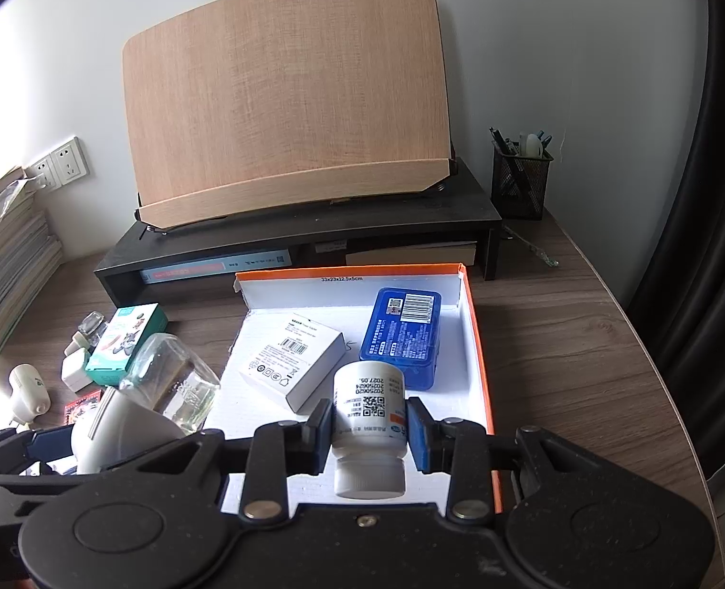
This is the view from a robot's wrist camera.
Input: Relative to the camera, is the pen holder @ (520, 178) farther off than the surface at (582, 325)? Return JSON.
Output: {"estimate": true}
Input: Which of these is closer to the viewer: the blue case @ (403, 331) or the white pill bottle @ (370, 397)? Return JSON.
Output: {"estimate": "white pill bottle"}
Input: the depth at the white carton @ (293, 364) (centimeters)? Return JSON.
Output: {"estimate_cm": 28}
